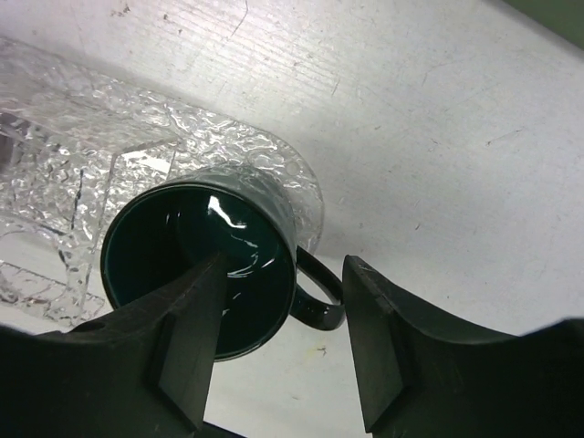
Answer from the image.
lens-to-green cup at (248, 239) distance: 24.0 centimeters.
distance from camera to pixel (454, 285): 25.0 centimeters.
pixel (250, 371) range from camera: 27.9 centimeters.
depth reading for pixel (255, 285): 21.8 centimeters.
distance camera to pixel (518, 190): 23.0 centimeters.
